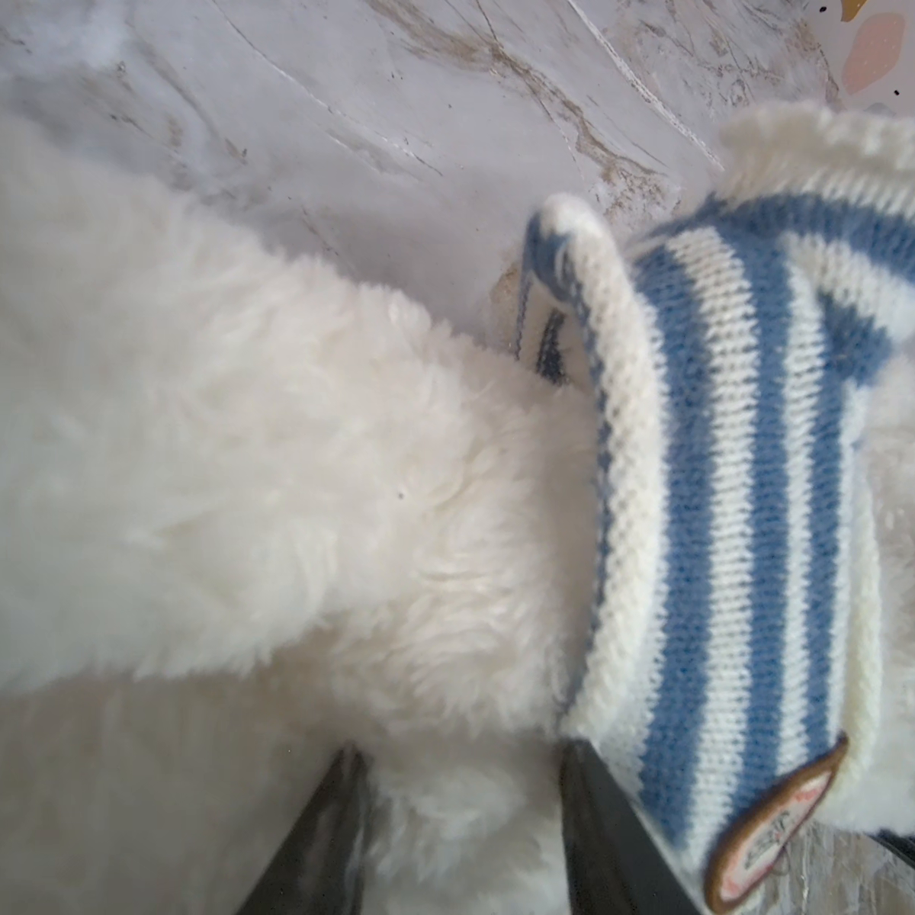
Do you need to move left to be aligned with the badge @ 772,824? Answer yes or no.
No
